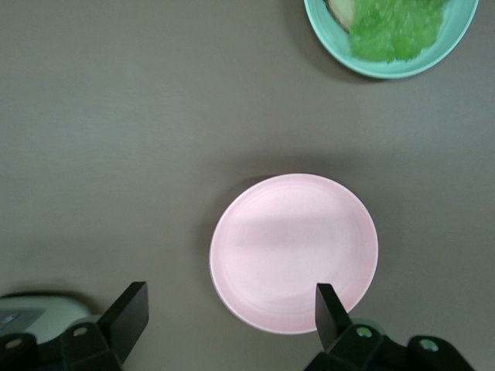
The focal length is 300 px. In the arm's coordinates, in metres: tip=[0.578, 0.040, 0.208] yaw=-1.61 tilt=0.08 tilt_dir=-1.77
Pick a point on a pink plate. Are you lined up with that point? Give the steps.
Pink plate: at (298, 231)
Where the gripper would land: (229, 225)
Gap right in the image ≈ 0.086 m
Gap up in the image ≈ -0.013 m
Image right, in the arm's axes = (cos(yaw), sin(yaw)) = (cos(-1.61), sin(-1.61)) = (-0.039, -0.999)
Image up, in the arm's axes = (-sin(yaw), cos(yaw)) = (0.999, -0.039)
Move = gap right * image right + gap up * image up = 0.086 * (-0.039, -0.999) + (-0.013) * (0.999, -0.039) = (-0.016, -0.085) m
Target = tip + move = (0.578, 0.040) + (-0.016, -0.085) = (0.562, -0.045) m
Length of the move = sqrt((-0.016)^2 + (-0.085)^2) = 0.086 m
Lined up (within 0.02 m)? 0.086 >= 0.02, so no
